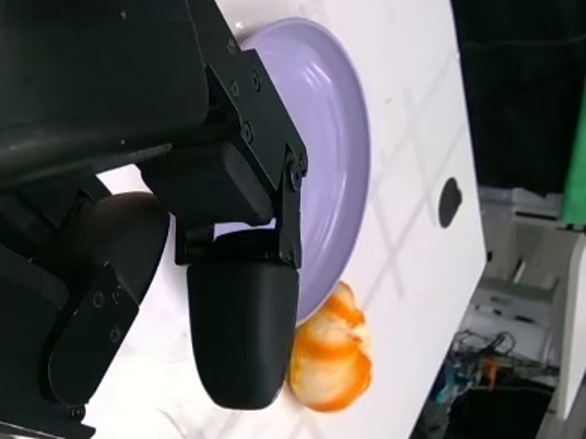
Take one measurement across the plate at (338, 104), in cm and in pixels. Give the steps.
Physical span ≈ 18.9 cm
Opposite edges: (293, 18), (343, 269)
Span in the image = √((343 − 293)² + (269 − 18)²) = 256 px
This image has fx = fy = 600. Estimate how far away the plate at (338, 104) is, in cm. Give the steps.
Distance = focal length × physical span ÷ span in the image = 600 × 18.9 ÷ 256 = 44.3 cm
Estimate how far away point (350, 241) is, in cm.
47.2
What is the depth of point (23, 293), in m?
0.096
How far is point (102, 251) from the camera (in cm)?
11.6
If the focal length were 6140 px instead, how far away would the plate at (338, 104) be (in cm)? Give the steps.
Distance = focal length × physical span ÷ span in the image = 6140 × 18.9 ÷ 256 = 453.3 cm
